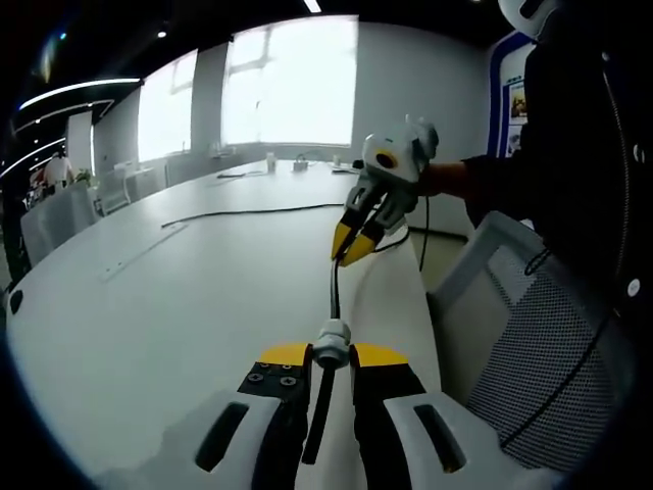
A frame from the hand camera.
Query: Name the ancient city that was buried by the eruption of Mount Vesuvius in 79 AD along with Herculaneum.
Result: Pompeii
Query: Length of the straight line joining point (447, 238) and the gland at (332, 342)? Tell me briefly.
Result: Estimated: 270.2 cm.
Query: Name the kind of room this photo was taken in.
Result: An office or meeting room
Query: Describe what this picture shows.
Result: Two grippers with yellow tips work over a white table, one holding a small grey fitting and the other holding a black cable that leads into it, with chairs and bright windows around.
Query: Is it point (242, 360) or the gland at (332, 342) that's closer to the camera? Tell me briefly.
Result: The closer one is the gland at (332, 342).
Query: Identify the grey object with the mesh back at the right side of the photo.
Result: It is an office chair with a mesh back.
